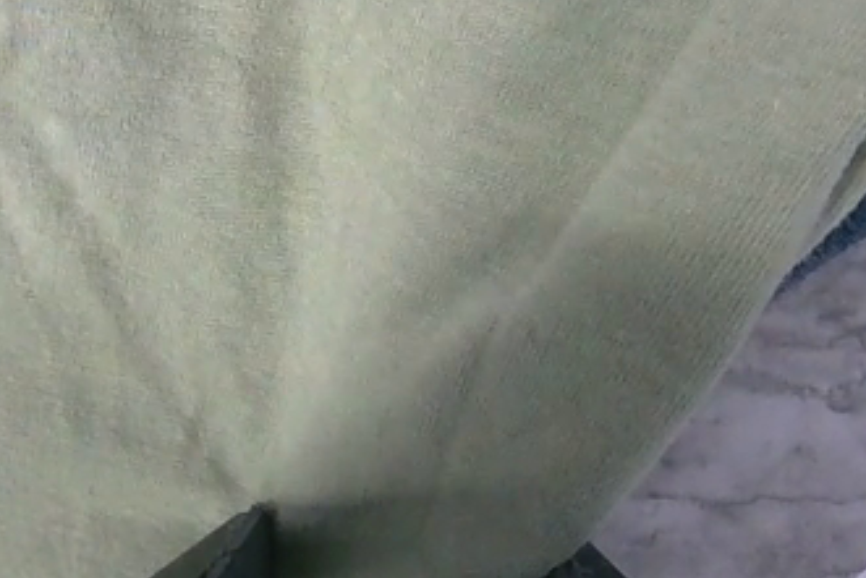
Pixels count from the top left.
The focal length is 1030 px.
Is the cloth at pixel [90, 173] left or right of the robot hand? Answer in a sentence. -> From the hand's current position, the cloth at pixel [90, 173] is to the left.
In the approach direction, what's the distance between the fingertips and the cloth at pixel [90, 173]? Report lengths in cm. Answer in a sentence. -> The forward distance from the fingertips along the gripper's axis to the cloth at pixel [90, 173] is 4.2cm.
